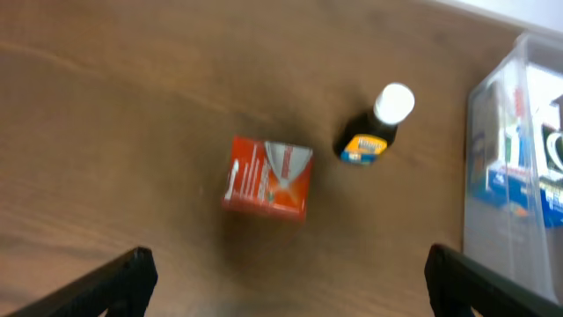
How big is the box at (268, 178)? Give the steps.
True size: about 7.8 cm
Edge pixels: (229, 172), (308, 184)
Apparent size = sqrt((308 - 229)^2 + (184 - 172)^2) = 80 px
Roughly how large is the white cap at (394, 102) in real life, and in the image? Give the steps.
True size: about 3.5 cm
Edge pixels: (379, 118), (408, 89)
Apparent size = sqrt((408 - 379)^2 + (118 - 89)^2) = 41 px
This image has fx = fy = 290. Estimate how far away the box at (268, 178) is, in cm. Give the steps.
Depth = focal length * true size / apparent size = 290 * 7.8 / 80 = 28.3 cm
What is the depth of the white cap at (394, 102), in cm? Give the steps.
Depth = focal length * true size / apparent size = 290 * 3.5 / 41 = 24.8 cm
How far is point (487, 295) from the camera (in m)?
0.067
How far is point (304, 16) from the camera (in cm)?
43.7
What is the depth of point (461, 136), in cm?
38.2
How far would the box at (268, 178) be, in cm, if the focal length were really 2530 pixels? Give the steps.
Depth = focal length * true size / apparent size = 2530 * 7.8 / 80 = 246.7 cm
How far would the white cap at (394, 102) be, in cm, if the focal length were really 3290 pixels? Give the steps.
Depth = focal length * true size / apparent size = 3290 * 3.5 / 41 = 280.9 cm
